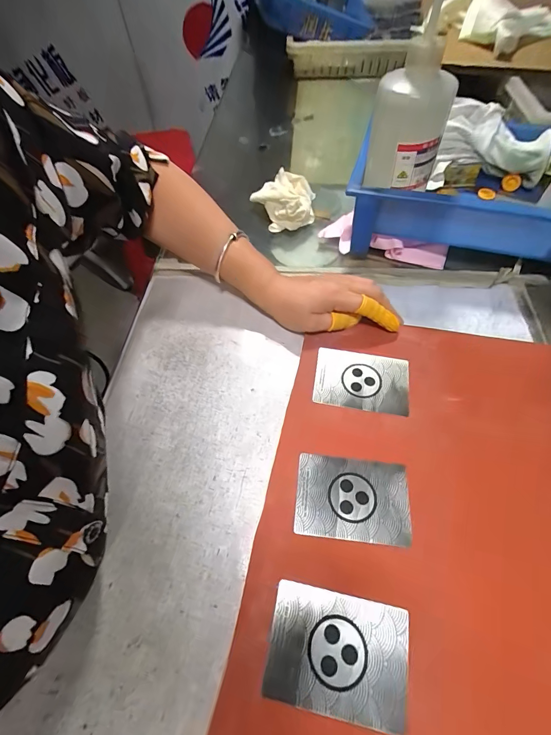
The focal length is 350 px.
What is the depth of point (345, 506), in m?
0.274
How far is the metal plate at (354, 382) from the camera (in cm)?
33.7
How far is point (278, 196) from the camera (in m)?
0.462
